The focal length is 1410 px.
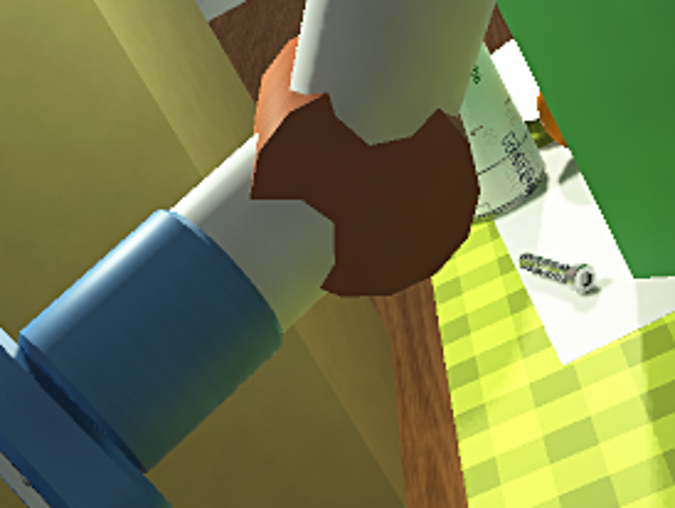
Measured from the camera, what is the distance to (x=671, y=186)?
2.285 ft

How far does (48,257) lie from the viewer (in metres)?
1.88

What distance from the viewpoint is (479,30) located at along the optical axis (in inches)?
18.30

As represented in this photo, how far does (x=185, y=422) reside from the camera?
19.22 inches

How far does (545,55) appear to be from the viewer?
689 mm

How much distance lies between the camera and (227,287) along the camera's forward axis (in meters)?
0.48

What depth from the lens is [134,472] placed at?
461 mm
